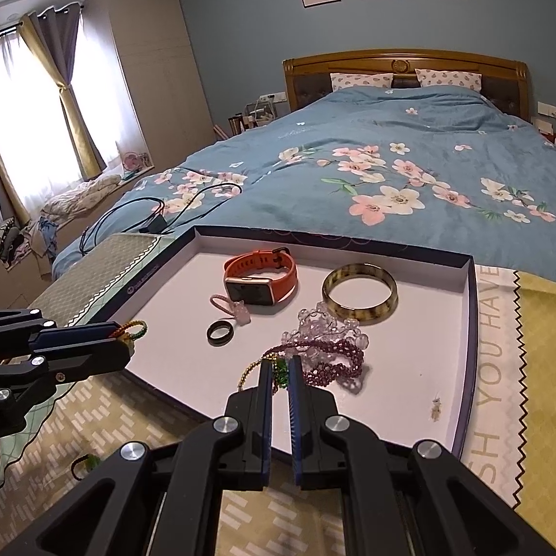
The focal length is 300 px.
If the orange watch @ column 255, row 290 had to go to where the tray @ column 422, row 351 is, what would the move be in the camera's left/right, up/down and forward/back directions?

0.119 metres to the right / 0.043 metres down / 0.057 metres back

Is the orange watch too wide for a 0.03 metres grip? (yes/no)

Yes

